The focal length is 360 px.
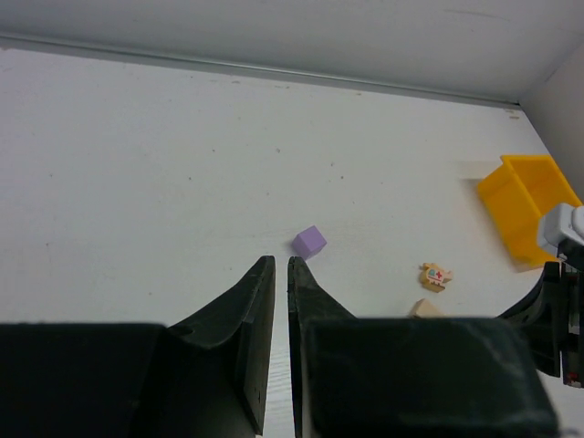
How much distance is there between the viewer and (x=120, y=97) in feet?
1.63

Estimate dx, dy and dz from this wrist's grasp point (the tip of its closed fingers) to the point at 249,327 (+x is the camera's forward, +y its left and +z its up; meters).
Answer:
(-0.063, 0.005, -0.009)

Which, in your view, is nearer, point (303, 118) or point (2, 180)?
point (2, 180)

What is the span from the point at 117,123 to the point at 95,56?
0.14 meters

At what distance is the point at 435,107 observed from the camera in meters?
0.70

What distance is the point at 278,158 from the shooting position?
522 millimetres

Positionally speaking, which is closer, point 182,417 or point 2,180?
point 182,417

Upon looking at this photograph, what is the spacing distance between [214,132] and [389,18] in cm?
36.8

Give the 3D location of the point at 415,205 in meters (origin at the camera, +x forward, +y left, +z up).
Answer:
(0.552, -0.188, 0.028)

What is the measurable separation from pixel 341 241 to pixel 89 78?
0.42m

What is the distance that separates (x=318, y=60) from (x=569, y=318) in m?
0.56

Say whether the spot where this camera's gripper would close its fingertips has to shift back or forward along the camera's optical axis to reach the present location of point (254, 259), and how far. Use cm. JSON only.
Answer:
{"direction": "forward", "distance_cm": 28.2}

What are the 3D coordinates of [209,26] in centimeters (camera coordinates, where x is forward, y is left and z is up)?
(56.2, 13.5, 31.4)

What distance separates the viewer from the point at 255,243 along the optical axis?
1.455 ft

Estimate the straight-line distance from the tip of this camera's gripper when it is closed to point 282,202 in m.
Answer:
0.34

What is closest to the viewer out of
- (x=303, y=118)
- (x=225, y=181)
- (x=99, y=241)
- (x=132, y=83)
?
(x=99, y=241)

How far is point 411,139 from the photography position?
0.63 meters

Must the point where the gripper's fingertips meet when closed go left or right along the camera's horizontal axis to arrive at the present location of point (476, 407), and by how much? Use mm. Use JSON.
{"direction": "right", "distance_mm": 21}

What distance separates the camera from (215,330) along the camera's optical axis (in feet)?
0.24

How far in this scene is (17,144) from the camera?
0.42 m

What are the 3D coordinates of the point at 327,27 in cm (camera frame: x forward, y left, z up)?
(60.1, -5.5, 33.3)

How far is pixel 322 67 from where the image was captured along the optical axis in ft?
2.18

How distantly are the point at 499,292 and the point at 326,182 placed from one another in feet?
0.97

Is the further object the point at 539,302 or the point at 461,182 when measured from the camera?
the point at 461,182

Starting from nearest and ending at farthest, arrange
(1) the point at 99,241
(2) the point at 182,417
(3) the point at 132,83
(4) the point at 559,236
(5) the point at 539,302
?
(2) the point at 182,417 < (4) the point at 559,236 < (5) the point at 539,302 < (1) the point at 99,241 < (3) the point at 132,83

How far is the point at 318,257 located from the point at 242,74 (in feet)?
1.13

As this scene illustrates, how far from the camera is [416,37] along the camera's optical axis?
650mm
